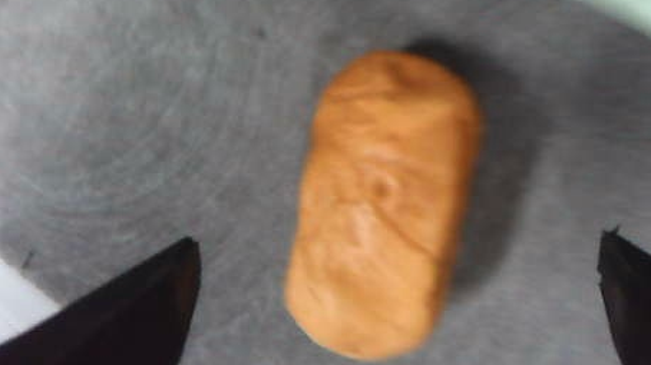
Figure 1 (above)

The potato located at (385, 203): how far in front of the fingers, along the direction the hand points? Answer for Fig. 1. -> 5.4 centimeters
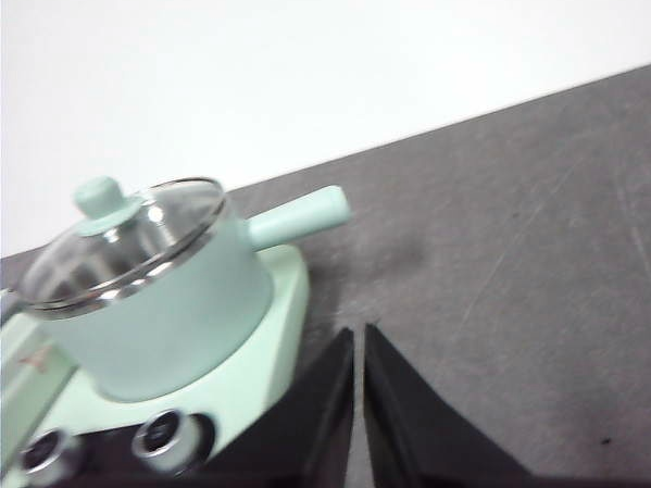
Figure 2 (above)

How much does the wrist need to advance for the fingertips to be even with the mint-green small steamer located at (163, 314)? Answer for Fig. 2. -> 17.0 centimeters
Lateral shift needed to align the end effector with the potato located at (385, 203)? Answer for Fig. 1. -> 0.5 centimeters to the left
